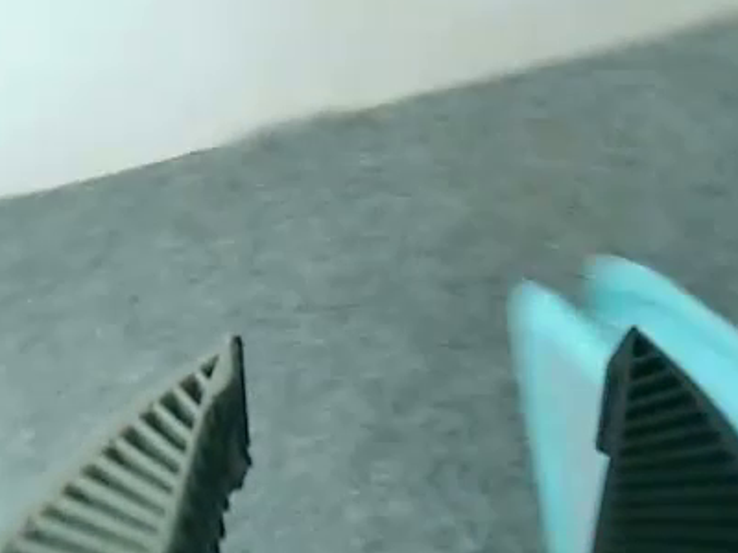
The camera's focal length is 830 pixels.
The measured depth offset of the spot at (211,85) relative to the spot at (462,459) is 6 cm.
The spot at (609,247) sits 38 cm from the camera.
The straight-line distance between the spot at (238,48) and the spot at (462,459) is 21 cm.
